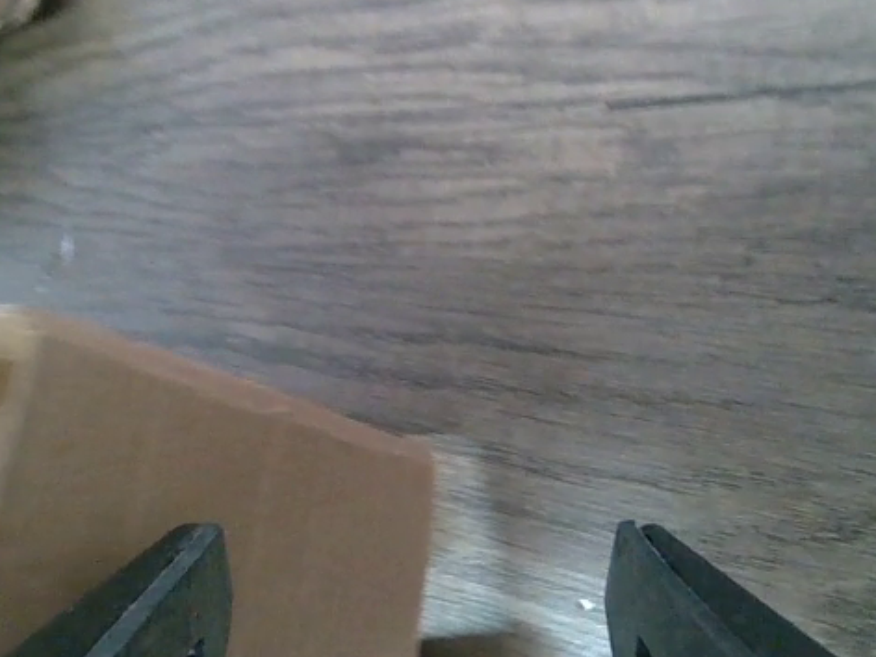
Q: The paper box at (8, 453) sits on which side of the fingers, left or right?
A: left
